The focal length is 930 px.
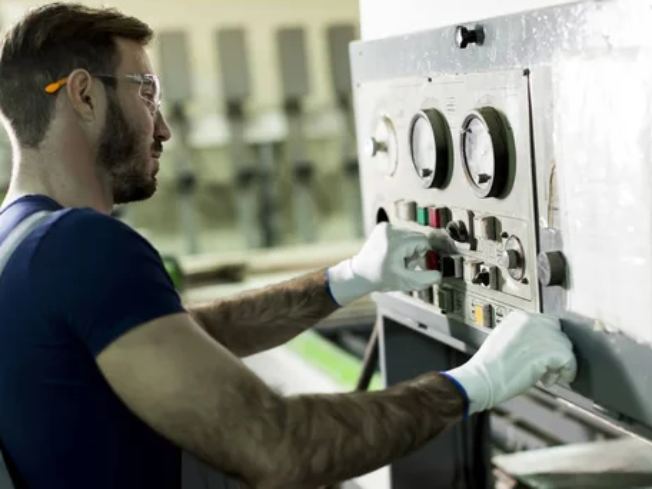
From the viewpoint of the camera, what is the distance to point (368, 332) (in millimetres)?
3331

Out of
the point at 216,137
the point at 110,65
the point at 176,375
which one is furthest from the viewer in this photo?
the point at 216,137

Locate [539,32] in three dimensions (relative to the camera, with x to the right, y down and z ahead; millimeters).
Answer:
(232, -230, 1014)

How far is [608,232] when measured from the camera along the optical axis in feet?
3.00

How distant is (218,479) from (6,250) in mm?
411

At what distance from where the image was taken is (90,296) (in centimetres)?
103

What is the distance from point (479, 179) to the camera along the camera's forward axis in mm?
1150

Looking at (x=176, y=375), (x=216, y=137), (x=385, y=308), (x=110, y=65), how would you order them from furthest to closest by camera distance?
1. (x=216, y=137)
2. (x=385, y=308)
3. (x=110, y=65)
4. (x=176, y=375)

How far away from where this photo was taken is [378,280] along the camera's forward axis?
4.72 feet

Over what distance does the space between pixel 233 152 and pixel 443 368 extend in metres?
3.35

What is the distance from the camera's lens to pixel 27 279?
3.55 feet

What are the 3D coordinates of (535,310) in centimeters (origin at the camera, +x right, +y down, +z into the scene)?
(24, 8, 108)

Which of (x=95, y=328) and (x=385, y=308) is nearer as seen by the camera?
(x=95, y=328)

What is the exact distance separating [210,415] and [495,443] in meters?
1.53

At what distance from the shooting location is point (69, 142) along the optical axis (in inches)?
49.6

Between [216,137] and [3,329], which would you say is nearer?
[3,329]

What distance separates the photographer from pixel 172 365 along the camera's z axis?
3.32 feet

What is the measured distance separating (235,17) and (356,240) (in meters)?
1.35

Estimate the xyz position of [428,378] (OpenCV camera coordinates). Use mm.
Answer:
(125, 164, 1140)

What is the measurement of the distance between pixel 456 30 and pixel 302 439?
0.54 m

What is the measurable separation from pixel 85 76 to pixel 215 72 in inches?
147

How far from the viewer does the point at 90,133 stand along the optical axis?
4.18 feet
